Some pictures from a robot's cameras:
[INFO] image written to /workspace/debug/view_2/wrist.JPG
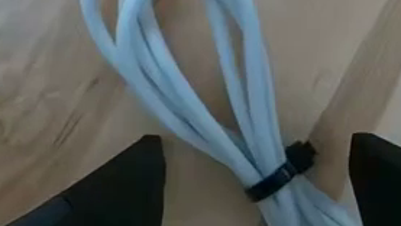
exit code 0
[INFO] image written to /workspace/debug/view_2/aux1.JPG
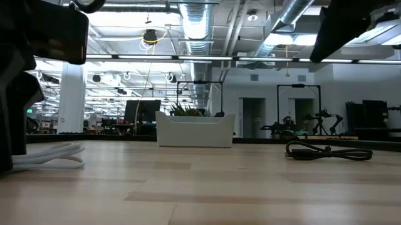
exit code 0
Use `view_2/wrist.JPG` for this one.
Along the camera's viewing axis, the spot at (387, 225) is 8.7 centimeters out.
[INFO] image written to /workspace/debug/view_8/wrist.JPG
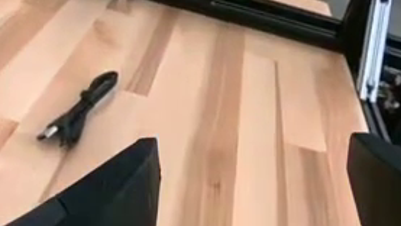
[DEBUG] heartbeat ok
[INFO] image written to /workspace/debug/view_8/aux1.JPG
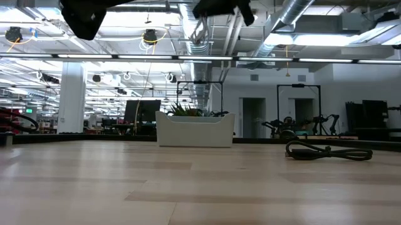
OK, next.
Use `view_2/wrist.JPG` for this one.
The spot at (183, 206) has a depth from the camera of 10.6 centimeters.
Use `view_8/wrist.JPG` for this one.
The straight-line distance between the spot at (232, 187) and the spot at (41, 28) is 27.4 centimeters.
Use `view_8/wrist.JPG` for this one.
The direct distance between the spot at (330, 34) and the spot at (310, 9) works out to 11.0 centimeters.
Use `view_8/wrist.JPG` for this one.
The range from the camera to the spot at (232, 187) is 38.0 centimeters.
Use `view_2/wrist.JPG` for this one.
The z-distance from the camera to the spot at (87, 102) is 9.9 centimeters.
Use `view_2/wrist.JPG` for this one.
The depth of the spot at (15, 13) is 9.6 centimeters.
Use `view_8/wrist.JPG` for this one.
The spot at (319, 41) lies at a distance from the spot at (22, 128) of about 41.6 centimeters.
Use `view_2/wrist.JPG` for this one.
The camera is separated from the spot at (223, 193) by 10.6 centimeters.
